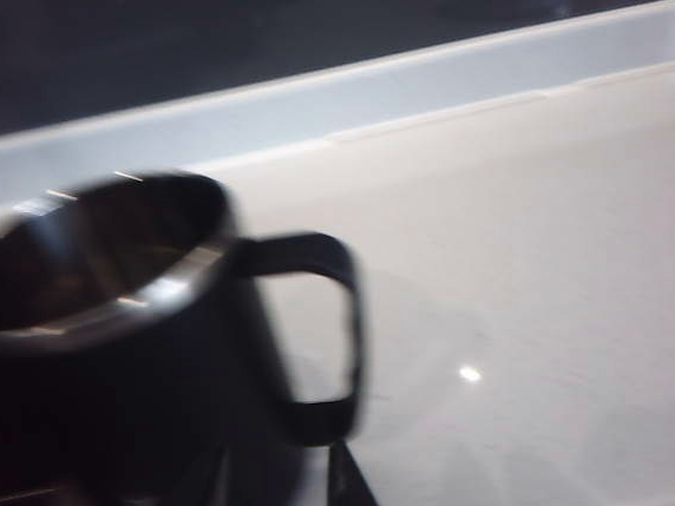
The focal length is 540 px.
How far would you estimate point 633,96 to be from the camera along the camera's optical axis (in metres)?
0.469

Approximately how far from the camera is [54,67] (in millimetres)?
437

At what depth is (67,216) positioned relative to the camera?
17.9 centimetres

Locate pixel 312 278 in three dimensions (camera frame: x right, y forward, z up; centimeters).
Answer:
(-1.5, 31.5, -1.5)

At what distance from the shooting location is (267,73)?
0.468 meters

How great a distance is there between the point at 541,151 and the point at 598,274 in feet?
0.517

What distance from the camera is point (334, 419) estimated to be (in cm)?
19.1

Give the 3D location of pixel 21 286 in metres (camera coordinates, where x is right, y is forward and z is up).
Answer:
(-0.096, 0.163, -0.010)

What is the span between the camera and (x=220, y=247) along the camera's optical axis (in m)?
0.140

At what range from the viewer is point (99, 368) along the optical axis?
125mm

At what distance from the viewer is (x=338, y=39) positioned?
46.4 cm

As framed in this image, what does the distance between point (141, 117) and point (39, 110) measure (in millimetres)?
84

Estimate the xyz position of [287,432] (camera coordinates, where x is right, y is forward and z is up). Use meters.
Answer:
(-0.017, 0.177, -0.059)

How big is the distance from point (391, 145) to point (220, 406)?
0.350m

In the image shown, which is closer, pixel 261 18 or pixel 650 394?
pixel 650 394

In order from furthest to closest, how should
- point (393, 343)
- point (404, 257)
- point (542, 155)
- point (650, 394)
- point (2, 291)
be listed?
point (542, 155)
point (404, 257)
point (393, 343)
point (650, 394)
point (2, 291)

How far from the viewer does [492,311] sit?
26.7 centimetres

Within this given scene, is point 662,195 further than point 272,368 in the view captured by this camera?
Yes

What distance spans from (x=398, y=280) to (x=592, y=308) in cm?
9.8

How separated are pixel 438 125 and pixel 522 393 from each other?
12.33 inches

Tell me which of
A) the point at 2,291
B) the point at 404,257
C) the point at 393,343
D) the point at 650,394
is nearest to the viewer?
the point at 2,291

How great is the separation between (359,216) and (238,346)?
229 millimetres

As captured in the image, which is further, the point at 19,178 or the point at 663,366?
the point at 19,178
